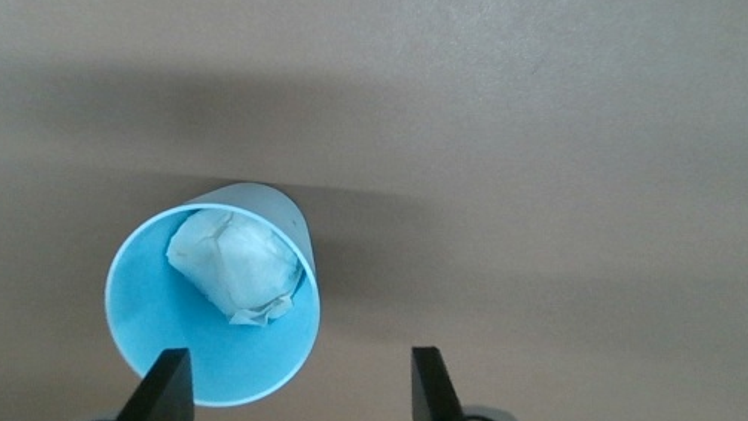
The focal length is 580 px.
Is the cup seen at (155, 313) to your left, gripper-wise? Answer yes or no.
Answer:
yes
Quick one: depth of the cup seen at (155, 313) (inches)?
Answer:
9.1 inches
